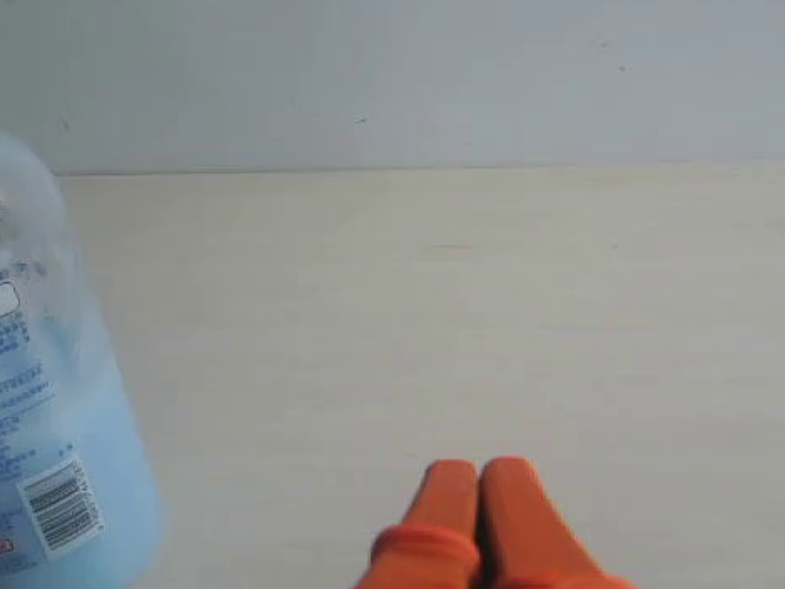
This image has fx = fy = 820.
* **lateral gap to the blue bottle near column 20, row 427:** left by 6 inches
* **fingertip plane to the blue bottle near column 20, row 427:** 6 inches
